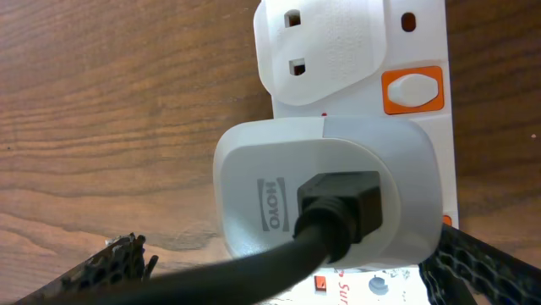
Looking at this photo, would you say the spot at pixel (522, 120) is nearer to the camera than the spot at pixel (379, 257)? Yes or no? no
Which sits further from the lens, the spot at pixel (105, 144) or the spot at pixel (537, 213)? the spot at pixel (105, 144)
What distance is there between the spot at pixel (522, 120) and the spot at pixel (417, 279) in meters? approximately 0.08 m
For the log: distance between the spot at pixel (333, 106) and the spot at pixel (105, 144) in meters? approximately 0.15 m
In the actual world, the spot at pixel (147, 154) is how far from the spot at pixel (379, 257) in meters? approximately 0.14 m
